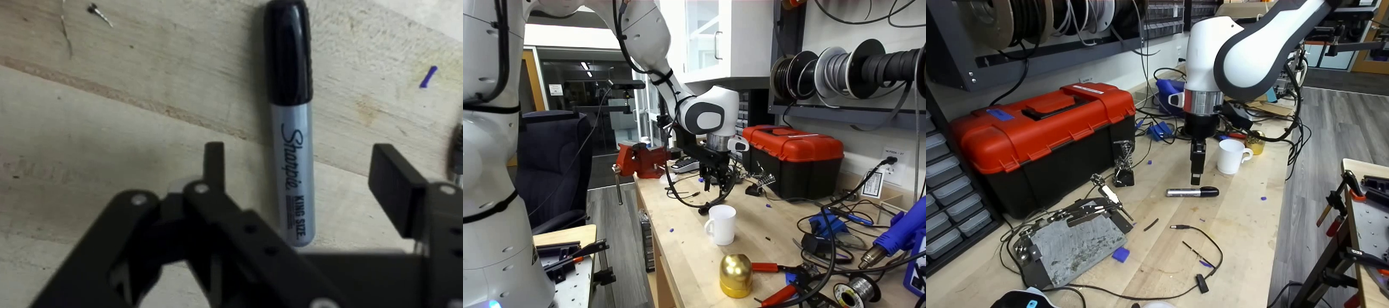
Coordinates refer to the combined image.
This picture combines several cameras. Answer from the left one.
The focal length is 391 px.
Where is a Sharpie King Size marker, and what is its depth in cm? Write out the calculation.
Pixel: (292, 155)
Endpoints: (271, 123), (312, 121)
Size in the image = √((312 - 271)² + (123 - 121)²) = 41 px
Actual size ≈ 2.1 cm
Depth = focal length · actual size / size in the image = 391 · 2.1 / 41 = 20.0 cm
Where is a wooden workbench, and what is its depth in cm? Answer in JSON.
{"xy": [18, 229], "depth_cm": 21.6}
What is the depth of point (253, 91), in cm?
21.0
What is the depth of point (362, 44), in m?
0.210
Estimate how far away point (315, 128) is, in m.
0.224
